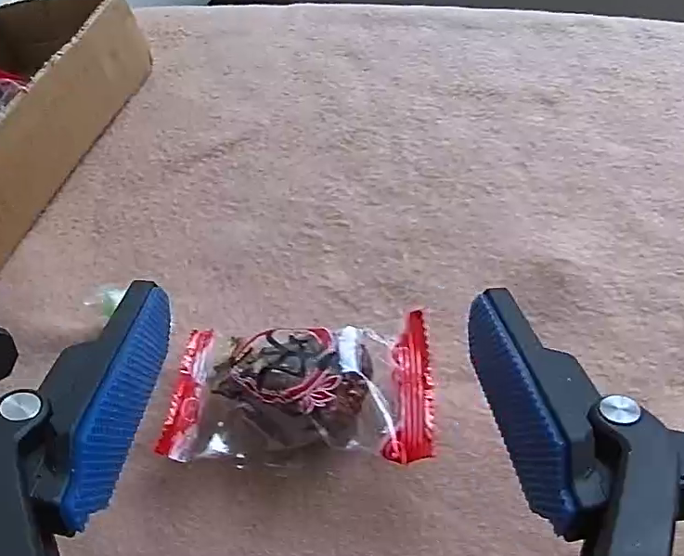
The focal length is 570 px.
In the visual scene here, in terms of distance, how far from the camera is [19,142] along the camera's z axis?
25.2 cm

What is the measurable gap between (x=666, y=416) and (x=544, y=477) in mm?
114

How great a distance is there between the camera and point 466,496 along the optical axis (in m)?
0.166

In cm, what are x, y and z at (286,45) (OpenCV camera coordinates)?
(-3.3, -13.9, 32.2)

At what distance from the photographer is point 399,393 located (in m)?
0.172

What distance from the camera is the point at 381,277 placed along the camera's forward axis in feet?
0.722

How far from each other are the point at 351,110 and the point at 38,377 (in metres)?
0.196

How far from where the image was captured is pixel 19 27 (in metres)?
0.357

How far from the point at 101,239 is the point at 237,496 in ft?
0.486

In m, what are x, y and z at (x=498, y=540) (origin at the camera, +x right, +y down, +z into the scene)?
(0.046, 0.081, 0.155)

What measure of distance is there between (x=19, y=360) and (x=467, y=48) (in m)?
0.274

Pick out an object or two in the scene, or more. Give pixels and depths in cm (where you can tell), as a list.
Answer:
- box [52,146]: 27.7 cm
- green candy [104,301]

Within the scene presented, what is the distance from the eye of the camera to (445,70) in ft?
0.916

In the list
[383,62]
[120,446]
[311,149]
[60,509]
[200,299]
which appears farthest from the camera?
[383,62]

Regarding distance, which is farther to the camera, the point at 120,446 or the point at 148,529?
the point at 148,529

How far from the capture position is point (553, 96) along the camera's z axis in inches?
9.88

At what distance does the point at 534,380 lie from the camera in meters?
0.089

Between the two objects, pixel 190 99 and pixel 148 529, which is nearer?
pixel 148 529
